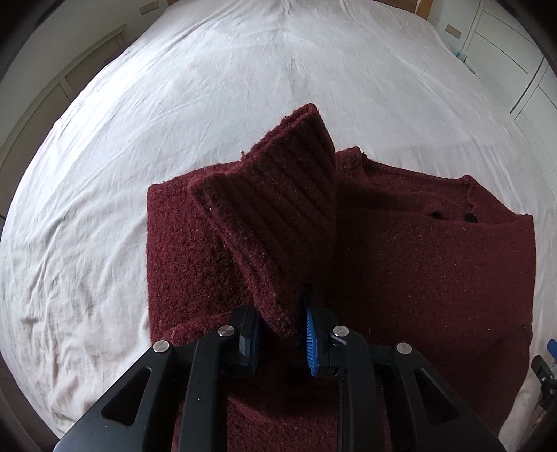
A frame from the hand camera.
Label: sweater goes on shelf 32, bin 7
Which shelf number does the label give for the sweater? The label says the sweater goes on shelf 32.
From this vantage point, how far off is pixel [112, 340]? 13.9 cm.
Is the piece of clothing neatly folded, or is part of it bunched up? Partly bunched up
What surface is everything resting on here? It is resting on a bed covered with a white sheet.
what is distance of pixel [442, 346] to the camera 12.3 cm.
Less than 8 cm between the lens and the dark red knitted sweater at [434, 271]? Yes or no? No.
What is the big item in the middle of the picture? It is a dark red garment that looks like a knitted sweater.
